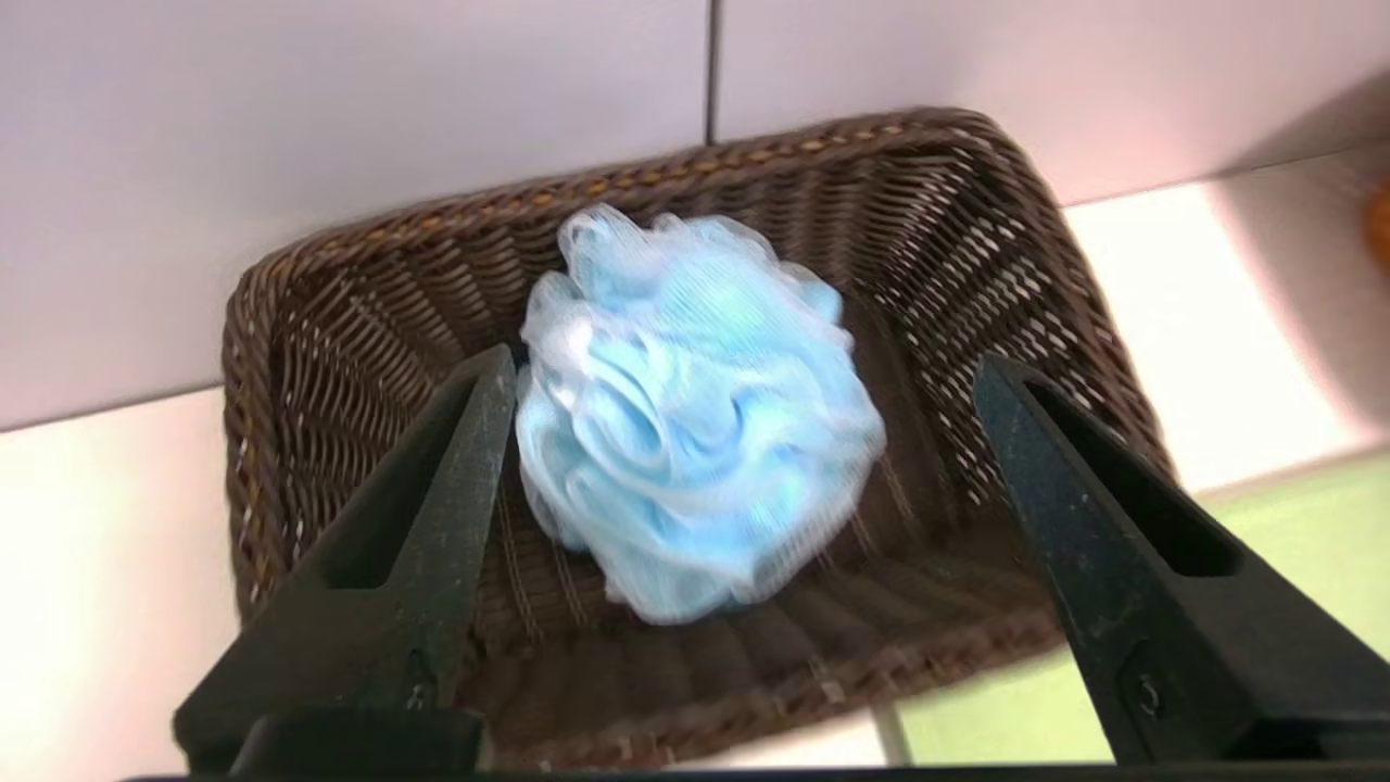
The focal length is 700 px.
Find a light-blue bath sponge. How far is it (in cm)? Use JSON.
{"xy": [690, 466], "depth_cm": 21.6}
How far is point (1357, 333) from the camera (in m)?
0.36
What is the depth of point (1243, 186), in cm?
39.4
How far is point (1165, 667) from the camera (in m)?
0.08
